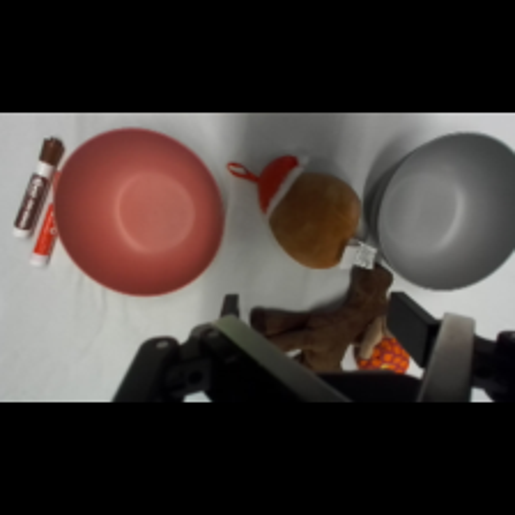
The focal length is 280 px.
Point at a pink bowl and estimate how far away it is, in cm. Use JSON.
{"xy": [139, 210], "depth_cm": 34.4}
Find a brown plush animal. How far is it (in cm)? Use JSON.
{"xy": [334, 323], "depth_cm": 35.4}
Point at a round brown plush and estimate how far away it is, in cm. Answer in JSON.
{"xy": [316, 219], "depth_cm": 29.0}
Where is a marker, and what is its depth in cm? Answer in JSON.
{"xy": [40, 198], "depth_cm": 32.7}
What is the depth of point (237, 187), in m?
0.349
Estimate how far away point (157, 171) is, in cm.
33.2
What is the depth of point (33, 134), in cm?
32.0
